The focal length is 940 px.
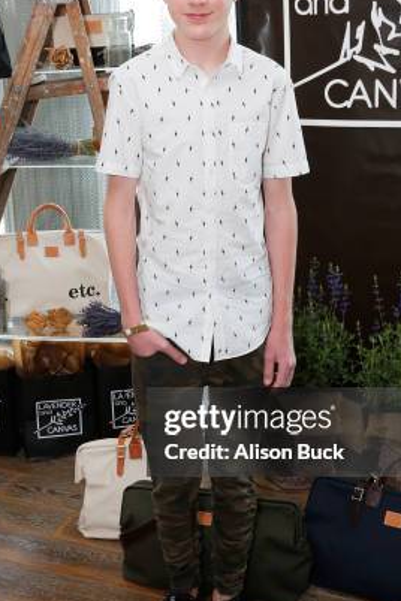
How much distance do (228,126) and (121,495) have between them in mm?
1203

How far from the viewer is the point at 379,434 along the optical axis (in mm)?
2694

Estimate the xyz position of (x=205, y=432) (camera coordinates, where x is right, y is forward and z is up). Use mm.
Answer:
(12, 2124, -297)

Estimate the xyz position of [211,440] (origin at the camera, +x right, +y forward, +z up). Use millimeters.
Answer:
(26, 2172, -320)

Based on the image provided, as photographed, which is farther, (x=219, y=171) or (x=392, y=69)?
(x=392, y=69)

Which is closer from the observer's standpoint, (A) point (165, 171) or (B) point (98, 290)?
(A) point (165, 171)

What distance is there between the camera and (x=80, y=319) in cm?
302

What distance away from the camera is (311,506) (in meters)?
2.37

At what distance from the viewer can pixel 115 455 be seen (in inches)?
103

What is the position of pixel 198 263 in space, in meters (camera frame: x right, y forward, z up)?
(0.00, 1.85, 0.07)

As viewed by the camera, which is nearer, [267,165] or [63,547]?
[267,165]

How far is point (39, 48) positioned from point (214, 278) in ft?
4.17

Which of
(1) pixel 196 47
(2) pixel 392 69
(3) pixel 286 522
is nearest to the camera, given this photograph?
(1) pixel 196 47

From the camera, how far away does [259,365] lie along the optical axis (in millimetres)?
1969

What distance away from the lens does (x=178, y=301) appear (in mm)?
1881

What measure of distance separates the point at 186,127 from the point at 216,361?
0.47 metres

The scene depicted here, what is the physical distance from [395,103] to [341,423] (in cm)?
97

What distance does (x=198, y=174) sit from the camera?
5.93 feet

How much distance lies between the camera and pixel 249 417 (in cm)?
216

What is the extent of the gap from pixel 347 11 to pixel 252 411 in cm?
132

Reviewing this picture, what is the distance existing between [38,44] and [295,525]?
157cm

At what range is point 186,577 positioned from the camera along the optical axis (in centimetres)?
217

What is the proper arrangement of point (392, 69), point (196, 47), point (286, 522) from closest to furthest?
1. point (196, 47)
2. point (286, 522)
3. point (392, 69)
